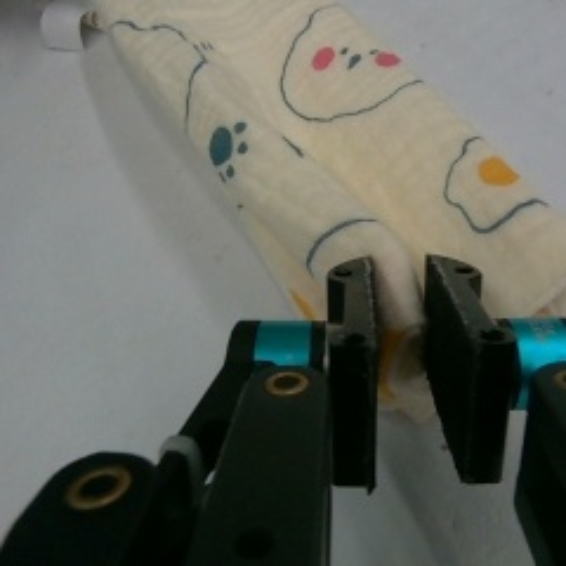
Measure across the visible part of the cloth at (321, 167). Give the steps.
Physical size: about 6.6 cm
Edges: (251, 232), (418, 79)
Size in the image = sqrt((418 - 251)^2 + (232 - 79)^2) = 226 px
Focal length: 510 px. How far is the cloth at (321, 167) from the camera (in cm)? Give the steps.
Distance = focal length * physical size / size in the image = 510 * 6.6 / 226 = 14.9 cm
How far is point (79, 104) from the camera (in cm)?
22.2
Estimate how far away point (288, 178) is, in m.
0.13
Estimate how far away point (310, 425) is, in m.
0.06
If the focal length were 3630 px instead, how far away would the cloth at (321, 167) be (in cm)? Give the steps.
Distance = focal length * physical size / size in the image = 3630 * 6.6 / 226 = 106.0 cm
